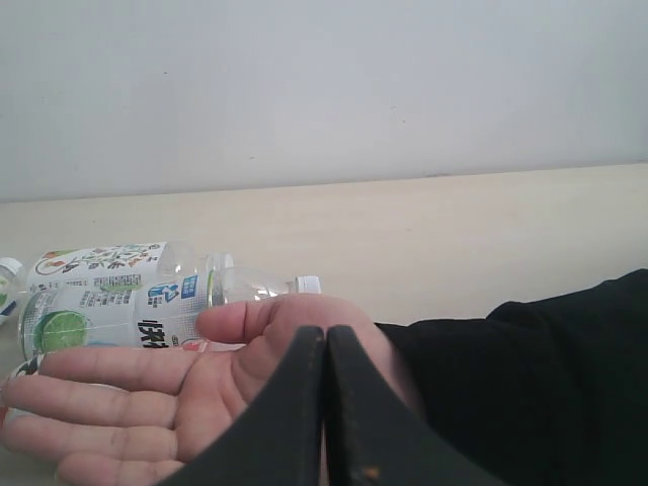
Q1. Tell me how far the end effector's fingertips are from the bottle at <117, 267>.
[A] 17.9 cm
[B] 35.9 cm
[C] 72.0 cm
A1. [B] 35.9 cm

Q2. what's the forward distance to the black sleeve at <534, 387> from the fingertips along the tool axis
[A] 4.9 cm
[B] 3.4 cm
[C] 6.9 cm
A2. [C] 6.9 cm

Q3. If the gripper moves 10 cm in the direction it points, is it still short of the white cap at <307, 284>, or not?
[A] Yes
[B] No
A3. [A] Yes

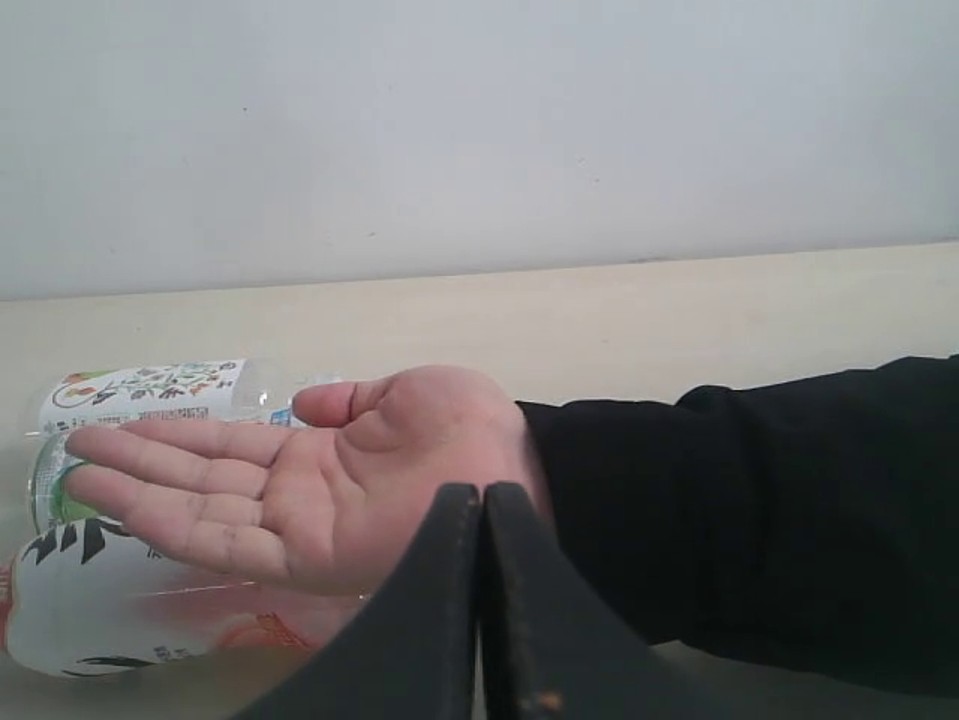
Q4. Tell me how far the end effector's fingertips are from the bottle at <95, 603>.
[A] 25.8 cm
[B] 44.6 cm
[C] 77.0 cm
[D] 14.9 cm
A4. [A] 25.8 cm

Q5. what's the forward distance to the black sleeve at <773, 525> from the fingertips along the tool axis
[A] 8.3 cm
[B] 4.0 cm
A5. [A] 8.3 cm

